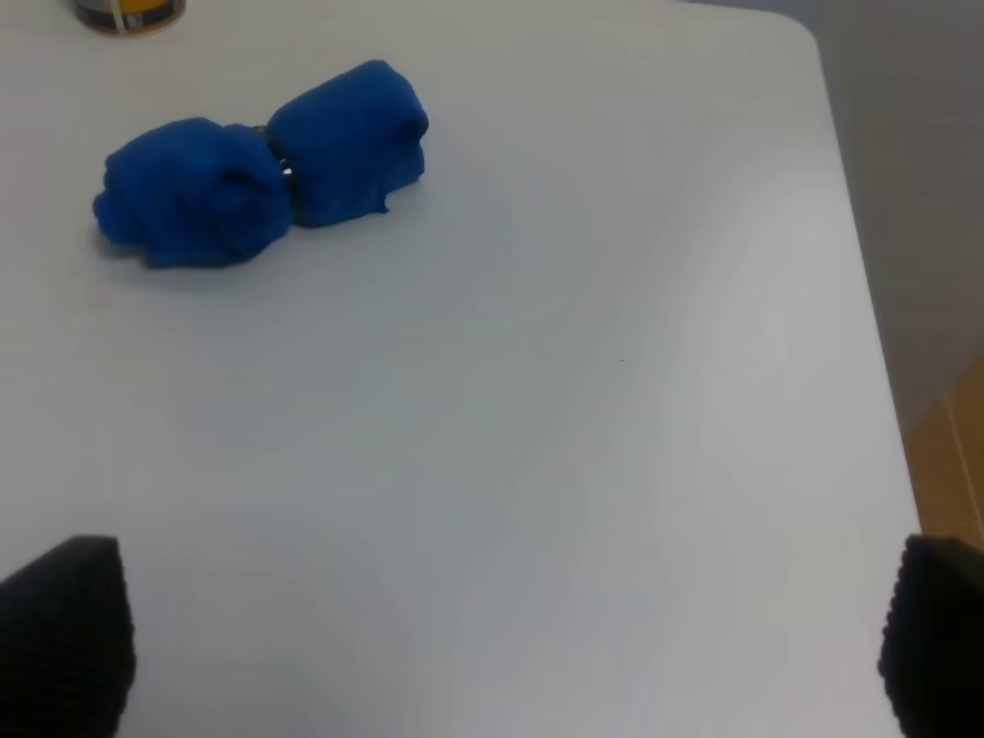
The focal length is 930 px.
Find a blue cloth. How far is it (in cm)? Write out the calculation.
Position in the image: (200, 192)
Opposite edges: (100, 225), (428, 124)
Span in pixels = √((428 - 100)² + (225 - 124)²) = 343 px
Real span ≈ 16.2 cm
Distance from the camera = focal length · real span / span in pixels = 930 · 16.2 / 343 = 43.9 cm
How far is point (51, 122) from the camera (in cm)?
52.0
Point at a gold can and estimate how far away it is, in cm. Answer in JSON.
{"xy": [145, 22], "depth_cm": 56.4}
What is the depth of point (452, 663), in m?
0.362
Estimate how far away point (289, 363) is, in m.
0.439
